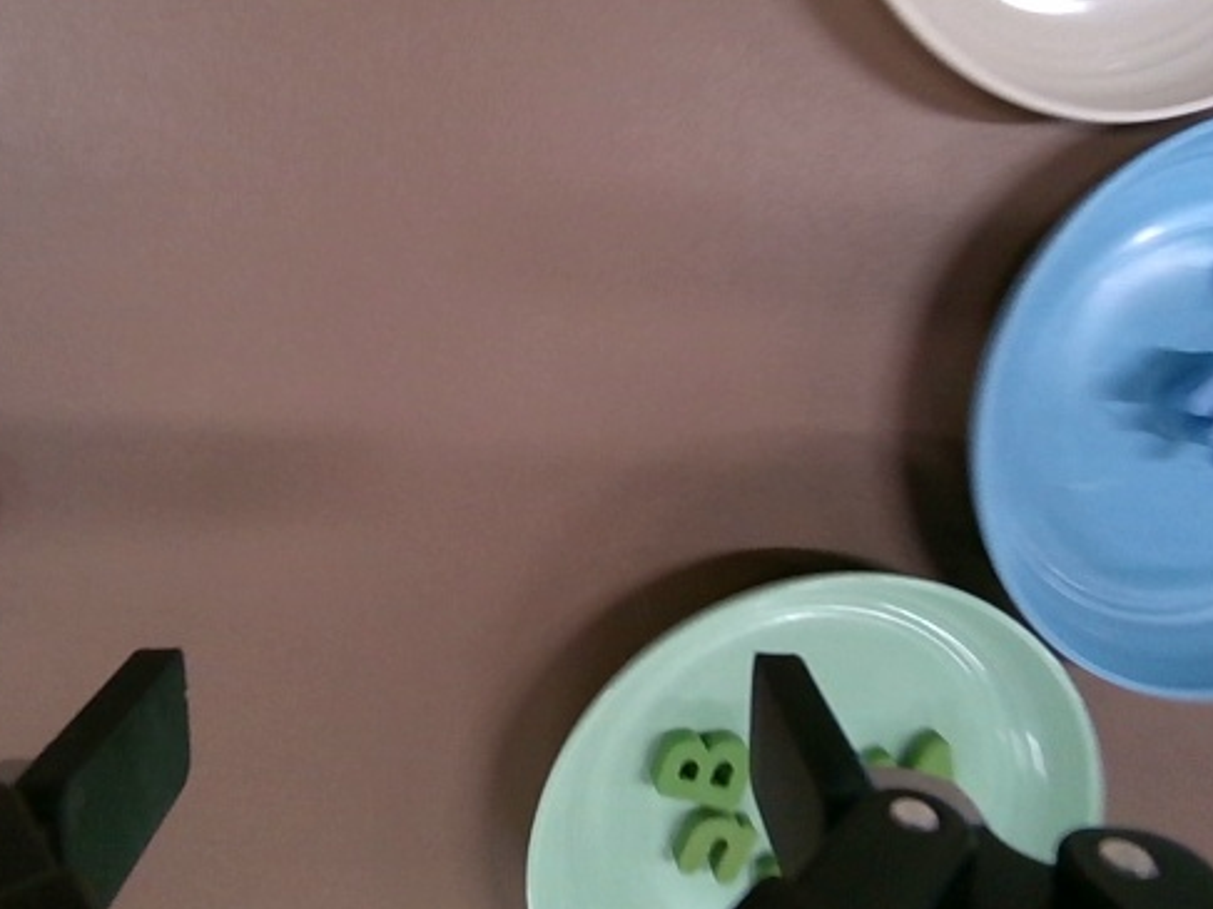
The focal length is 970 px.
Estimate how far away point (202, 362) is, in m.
0.288
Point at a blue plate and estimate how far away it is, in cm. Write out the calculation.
Pixel: (1149, 382)
Edges: (1144, 155), (1144, 691)
Size in the image = 691 - 155 = 536 px
True size ≈ 17.8 cm
Depth = focal length · true size / size in the image = 970 · 17.8 / 536 = 32.2 cm
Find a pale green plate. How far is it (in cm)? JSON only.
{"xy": [905, 653], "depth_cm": 33.1}
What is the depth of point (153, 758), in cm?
13.8
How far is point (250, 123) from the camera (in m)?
0.276
